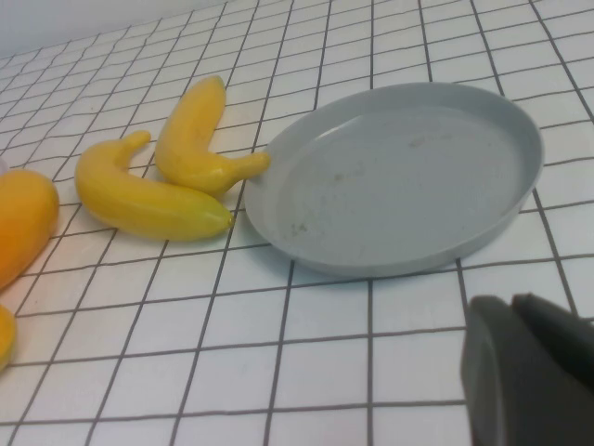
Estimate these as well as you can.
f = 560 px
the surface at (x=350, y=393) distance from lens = 10.6in.
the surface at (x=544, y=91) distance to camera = 16.1in.
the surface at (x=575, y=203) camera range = 12.6in.
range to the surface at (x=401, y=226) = 13.5in.
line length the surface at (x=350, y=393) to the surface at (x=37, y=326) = 8.8in.
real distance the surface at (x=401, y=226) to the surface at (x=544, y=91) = 6.5in.
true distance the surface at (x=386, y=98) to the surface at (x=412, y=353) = 8.9in.
